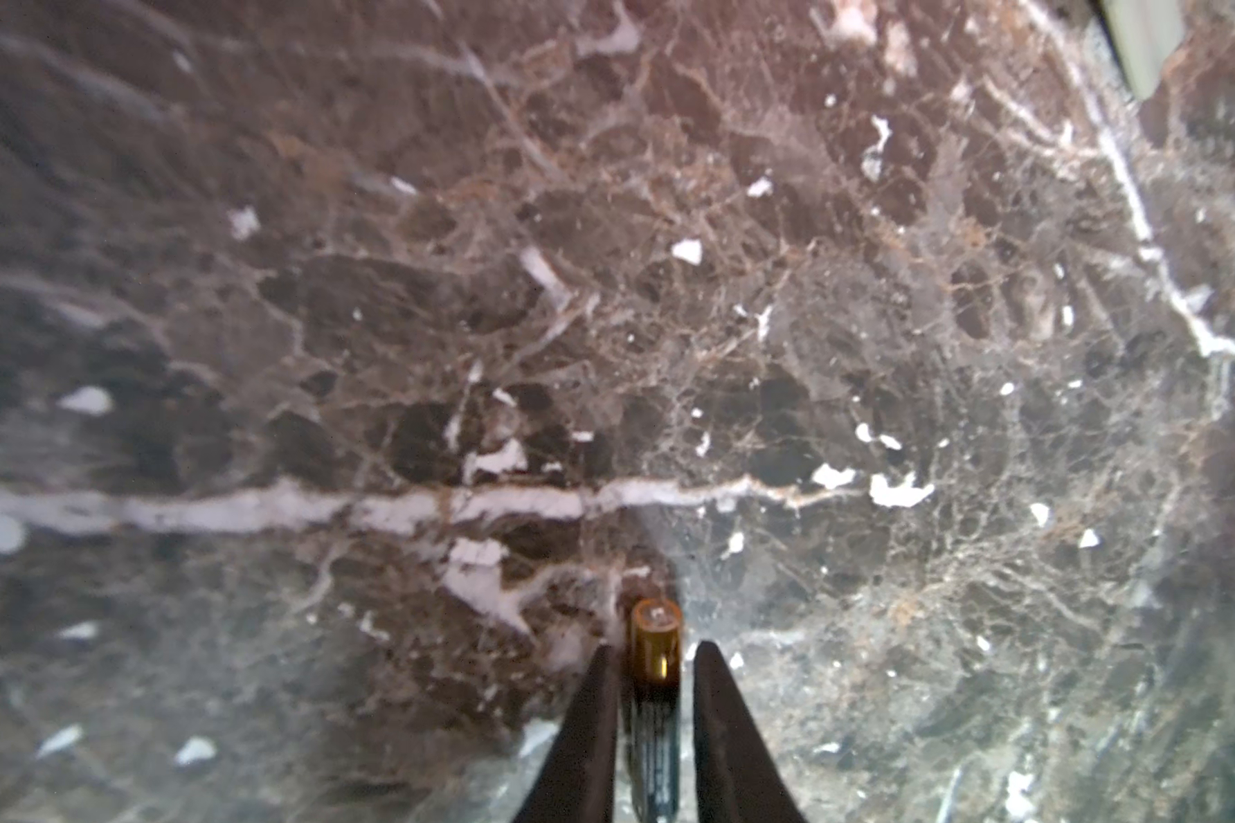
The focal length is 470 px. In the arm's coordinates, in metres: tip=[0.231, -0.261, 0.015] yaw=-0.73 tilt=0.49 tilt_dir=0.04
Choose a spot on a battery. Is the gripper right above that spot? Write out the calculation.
Battery: pixel (657, 618)
Going straight down, the gripper lands at: (646, 670)
Error right in the image ~ 0.002 m
Error up in the image ~ 0.011 m
Image right, in the arm's axes = (cos(yaw), sin(yaw)) = (cos(-0.73), sin(-0.73)) = (0.745, -0.667)
Image up, in the arm's axes = (-sin(yaw), cos(yaw)) = (0.667, 0.745)
Move = error right * image right + error up * image up = 0.002 * (0.745, -0.667) + 0.011 * (0.667, 0.745) = (0.009, 0.007) m
Goal = tip + move = (0.231, -0.261) + (0.009, 0.007) = (0.240, -0.254) m
Distance to move = sqrt(0.009**2 + 0.007**2) = 0.011 m
Lined up (within 0.02 m)? 0.011 < 0.02, so yes
